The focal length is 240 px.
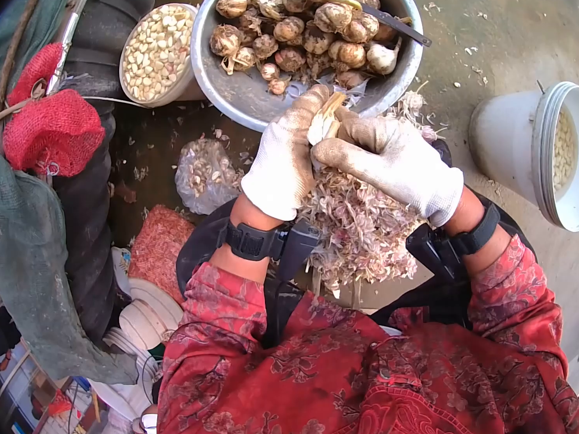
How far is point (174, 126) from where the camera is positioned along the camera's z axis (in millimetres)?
709

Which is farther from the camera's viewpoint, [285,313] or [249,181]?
[285,313]

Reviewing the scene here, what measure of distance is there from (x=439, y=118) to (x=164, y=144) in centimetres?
89.5

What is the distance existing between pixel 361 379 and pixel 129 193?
39.55 inches

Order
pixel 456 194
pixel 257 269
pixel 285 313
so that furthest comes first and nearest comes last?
pixel 285 313, pixel 257 269, pixel 456 194

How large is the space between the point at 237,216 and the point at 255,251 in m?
0.04

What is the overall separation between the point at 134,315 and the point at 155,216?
1.113 feet

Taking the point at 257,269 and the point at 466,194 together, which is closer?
the point at 466,194

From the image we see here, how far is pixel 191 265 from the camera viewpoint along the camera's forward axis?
11.91 inches

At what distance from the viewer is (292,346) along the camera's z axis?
0.26 meters

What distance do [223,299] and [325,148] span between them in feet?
0.62

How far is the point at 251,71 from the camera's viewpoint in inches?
13.88

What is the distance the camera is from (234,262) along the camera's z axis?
24.8 centimetres

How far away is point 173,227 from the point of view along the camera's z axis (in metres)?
0.71

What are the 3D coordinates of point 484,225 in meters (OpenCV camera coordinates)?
(0.179, 0.007, 0.169)

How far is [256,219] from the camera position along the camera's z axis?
0.23 metres

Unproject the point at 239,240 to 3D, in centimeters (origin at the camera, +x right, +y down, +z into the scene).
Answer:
(-5.0, 2.4, 23.8)

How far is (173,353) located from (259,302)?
128mm

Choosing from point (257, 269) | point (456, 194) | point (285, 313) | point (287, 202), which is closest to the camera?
point (456, 194)

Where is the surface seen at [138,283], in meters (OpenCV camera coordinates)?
(-0.499, 0.213, 0.657)

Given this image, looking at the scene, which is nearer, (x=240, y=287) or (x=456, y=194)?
(x=456, y=194)

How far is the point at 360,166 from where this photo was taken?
186 mm

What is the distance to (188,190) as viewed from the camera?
73.6 cm
